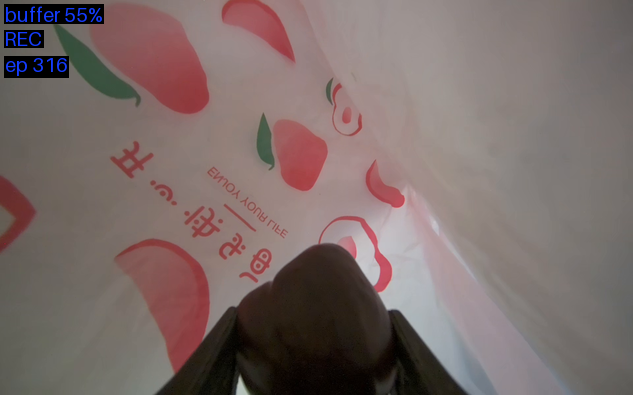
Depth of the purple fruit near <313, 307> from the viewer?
About 0.07 m
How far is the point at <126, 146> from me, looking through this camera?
About 0.12 m
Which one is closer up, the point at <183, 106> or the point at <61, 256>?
The point at <61, 256>
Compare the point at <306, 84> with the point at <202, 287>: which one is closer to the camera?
The point at <202, 287>
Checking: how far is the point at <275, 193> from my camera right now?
About 0.17 m
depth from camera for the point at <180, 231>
About 0.13 m
